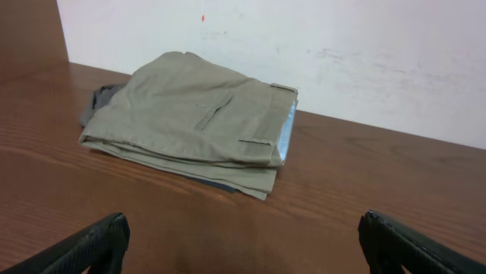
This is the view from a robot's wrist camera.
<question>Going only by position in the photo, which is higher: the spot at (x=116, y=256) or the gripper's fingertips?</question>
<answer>the gripper's fingertips</answer>
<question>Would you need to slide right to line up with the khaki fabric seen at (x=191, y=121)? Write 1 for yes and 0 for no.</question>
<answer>0</answer>
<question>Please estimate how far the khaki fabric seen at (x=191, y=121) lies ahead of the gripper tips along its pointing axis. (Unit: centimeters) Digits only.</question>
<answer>26.6</answer>
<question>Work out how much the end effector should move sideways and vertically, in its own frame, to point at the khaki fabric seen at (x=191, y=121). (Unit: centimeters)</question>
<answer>left by 7.8, then down by 6.7</answer>
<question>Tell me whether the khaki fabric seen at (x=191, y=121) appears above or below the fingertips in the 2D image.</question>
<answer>above</answer>
